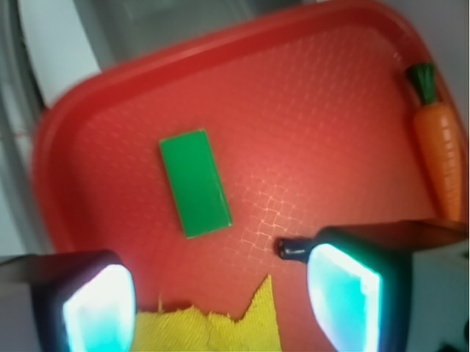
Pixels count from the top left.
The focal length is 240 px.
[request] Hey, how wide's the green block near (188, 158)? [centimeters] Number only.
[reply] 2.9
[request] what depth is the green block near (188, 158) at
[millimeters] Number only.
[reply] 143
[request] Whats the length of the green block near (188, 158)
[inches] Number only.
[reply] 2.3
